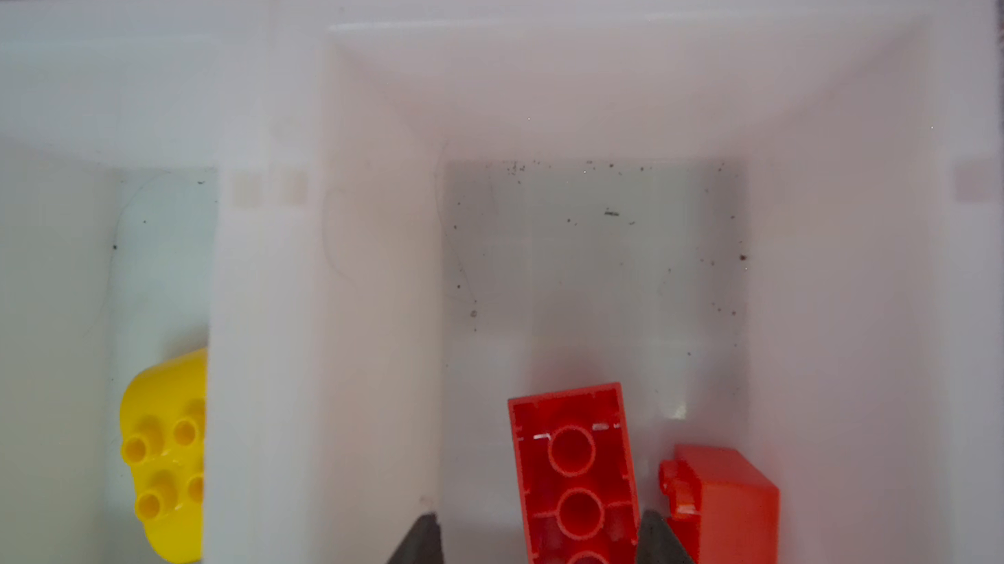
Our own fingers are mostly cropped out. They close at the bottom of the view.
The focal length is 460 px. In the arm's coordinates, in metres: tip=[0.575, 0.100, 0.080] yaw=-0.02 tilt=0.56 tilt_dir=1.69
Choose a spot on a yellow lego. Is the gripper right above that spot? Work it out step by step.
Yellow lego: pixel (163, 407)
Going straight down, the gripper lands at: (542, 478)
Error right in the image ≈ -0.116 m
Error up in the image ≈ 0.017 m
Image right, in the arm's axes = (cos(yaw), sin(yaw)) = (cos(-0.02), sin(-0.02)) = (1.000, -0.020)
Image up, in the arm's axes = (-sin(yaw), cos(yaw)) = (0.020, 1.000)
Move = error right × image right + error up × image up = -0.116 × (1.000, -0.020) + 0.017 × (0.020, 1.000) = (-0.116, 0.019) m
Goal = tip + move = (0.575, 0.100) + (-0.116, 0.019) = (0.459, 0.119) m
Length of the move = √((-0.116)² + 0.019²) = 0.118 m
Lined up (within 0.02 m)? 0.118 ≥ 0.02, so no
